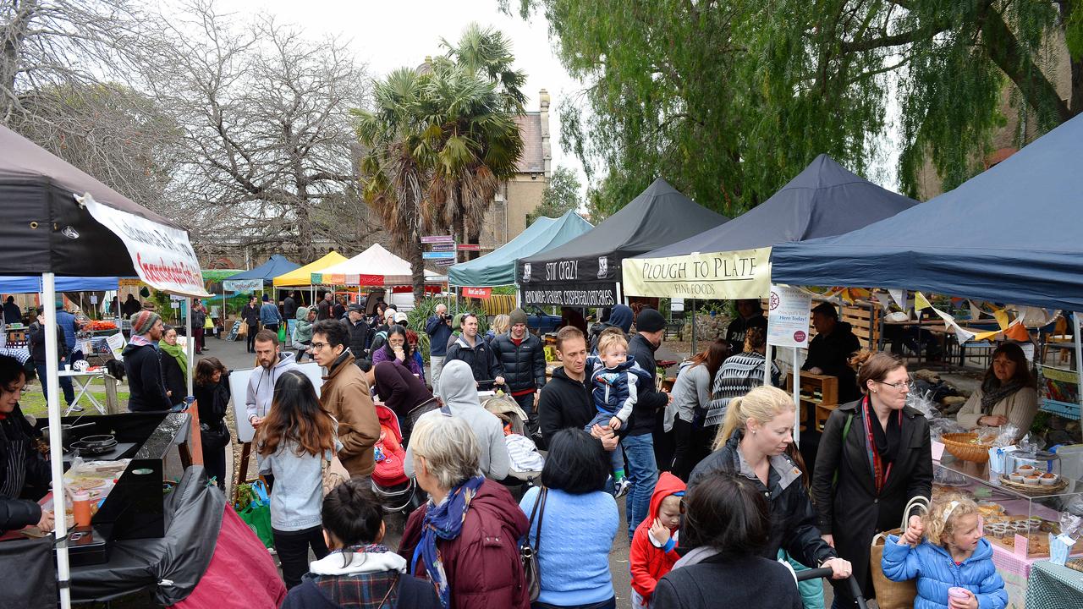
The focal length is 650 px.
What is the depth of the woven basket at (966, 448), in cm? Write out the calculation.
Edge pixels: (941, 436), (990, 447)
Real span: about 32.7 cm
Span in the image = sqrt((990 - 941)^2 + (447 - 436)^2) = 50 px
Distance from the camera = focal length * real span / span in the image = 650 * 32.7 / 50 = 425.1 cm
